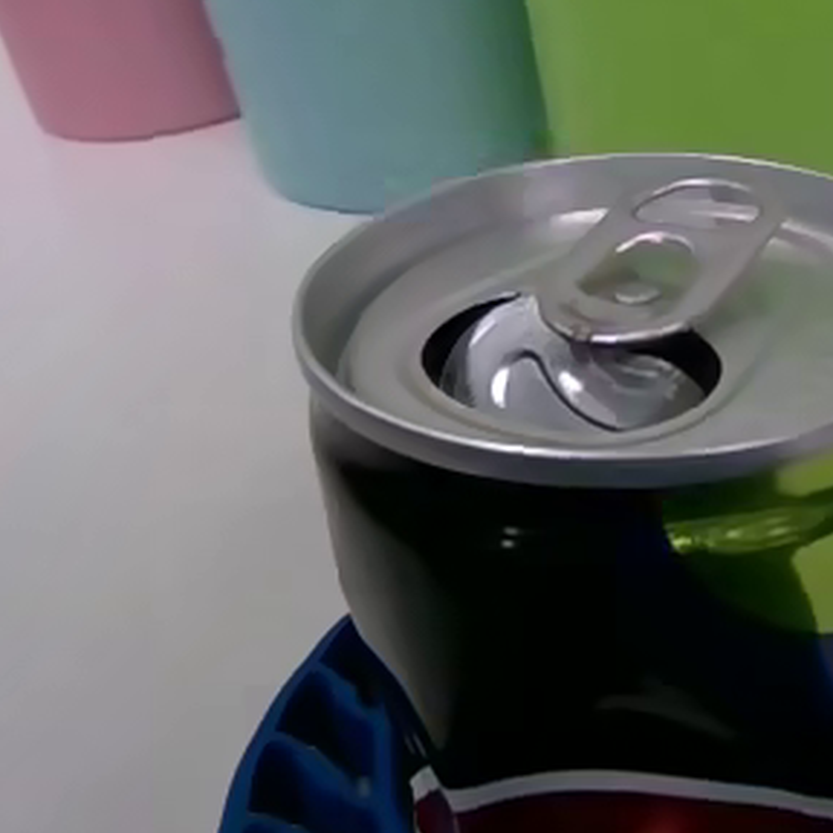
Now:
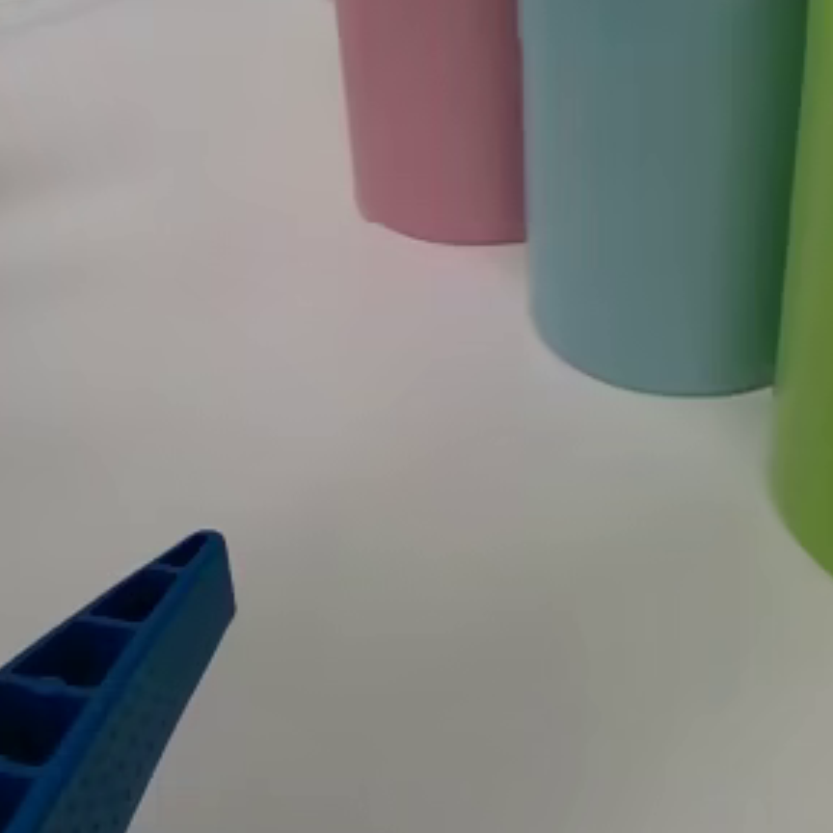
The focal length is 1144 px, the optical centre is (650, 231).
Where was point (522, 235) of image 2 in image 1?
[239, 107]
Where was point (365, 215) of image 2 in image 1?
[51, 138]
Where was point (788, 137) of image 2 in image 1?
out of view
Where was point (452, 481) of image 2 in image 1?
[178, 349]
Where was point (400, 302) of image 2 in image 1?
[98, 200]
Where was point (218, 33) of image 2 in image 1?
out of view
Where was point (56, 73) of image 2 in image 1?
out of view
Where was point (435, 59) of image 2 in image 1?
out of view
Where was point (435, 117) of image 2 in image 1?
out of view
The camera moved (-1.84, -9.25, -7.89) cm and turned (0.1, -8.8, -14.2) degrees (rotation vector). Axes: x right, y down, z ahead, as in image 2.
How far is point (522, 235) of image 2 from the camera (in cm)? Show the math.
Same point in image 1: (239, 107)
Lens distortion: small
With the camera's turn undone = (239, 107) rotated by (-0.1, 8.8, 14.2) degrees = (467, 42)
Parallax in y = 42 - 235 = -193 px
Pixels from centre = 42 - 231 = -189 px
Depth = (focal length × move down - pixels from centre × move ahead) / parallax = (1144 × (-9.25) - (-189) × (-7.89)) / (-193) = (-10582 - 1491.21) / (-193) = -12073.21 / (-193) = 62.6 cm
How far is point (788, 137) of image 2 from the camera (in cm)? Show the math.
Same point in image 1: out of view, so can't triangulate
Depth ≈ 45.1 cm
